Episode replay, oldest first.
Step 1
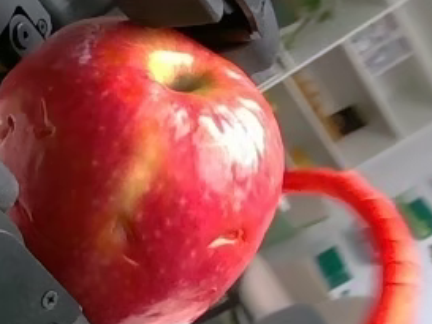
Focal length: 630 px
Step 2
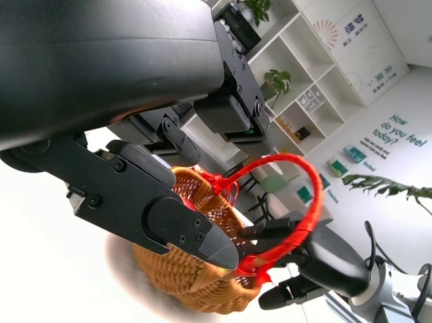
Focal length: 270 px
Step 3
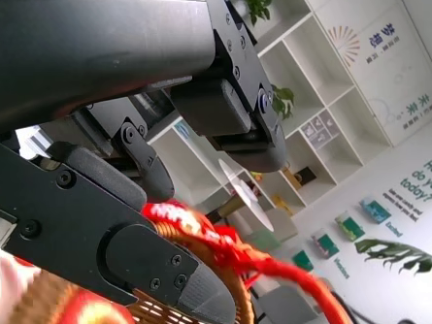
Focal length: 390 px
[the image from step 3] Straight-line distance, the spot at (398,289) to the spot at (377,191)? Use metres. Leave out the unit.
1.01

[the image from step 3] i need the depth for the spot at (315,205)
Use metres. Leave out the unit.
3.71

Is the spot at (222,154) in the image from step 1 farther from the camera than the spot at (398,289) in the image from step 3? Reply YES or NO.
NO

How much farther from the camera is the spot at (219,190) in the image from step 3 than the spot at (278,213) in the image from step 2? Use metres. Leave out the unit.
0.96

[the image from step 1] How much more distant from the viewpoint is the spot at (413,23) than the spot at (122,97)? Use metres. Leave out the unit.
3.46

